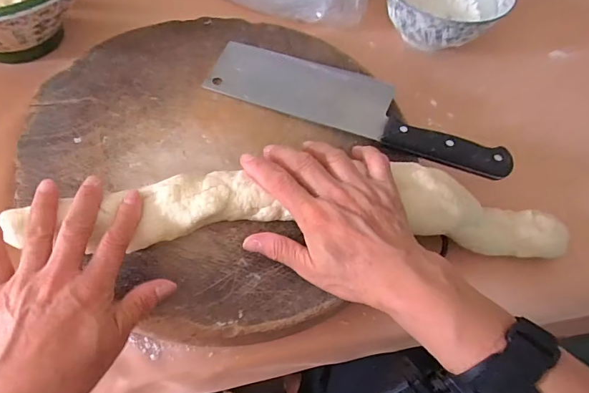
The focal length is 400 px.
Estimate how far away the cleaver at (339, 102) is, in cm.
39.1
